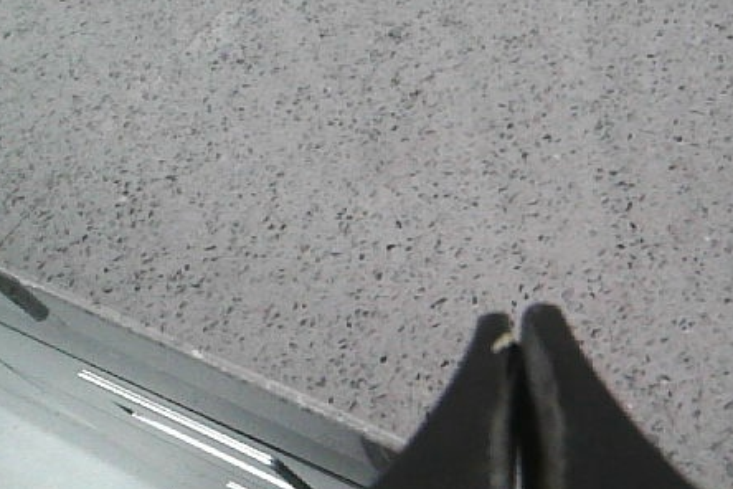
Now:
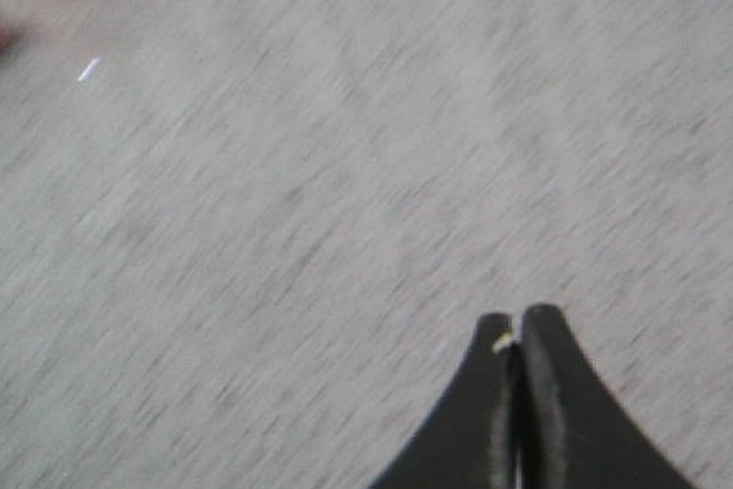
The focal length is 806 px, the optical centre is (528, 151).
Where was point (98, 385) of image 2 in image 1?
[221, 200]
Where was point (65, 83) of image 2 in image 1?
out of view
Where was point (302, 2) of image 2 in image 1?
out of view
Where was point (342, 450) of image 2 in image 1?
[458, 275]
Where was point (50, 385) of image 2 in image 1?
[175, 197]
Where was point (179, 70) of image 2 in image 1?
out of view
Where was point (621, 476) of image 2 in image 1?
on the gripper
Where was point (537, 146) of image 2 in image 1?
out of view
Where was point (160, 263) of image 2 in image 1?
[271, 91]
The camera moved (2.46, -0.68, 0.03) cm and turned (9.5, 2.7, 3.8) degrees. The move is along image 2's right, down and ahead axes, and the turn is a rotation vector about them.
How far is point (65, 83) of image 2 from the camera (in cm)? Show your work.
Same point in image 1: out of view, so can't triangulate
Depth by eye ≈ 41.4 cm
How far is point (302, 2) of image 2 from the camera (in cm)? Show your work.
Same point in image 1: out of view, so can't triangulate
Depth by eye ≈ 44.4 cm
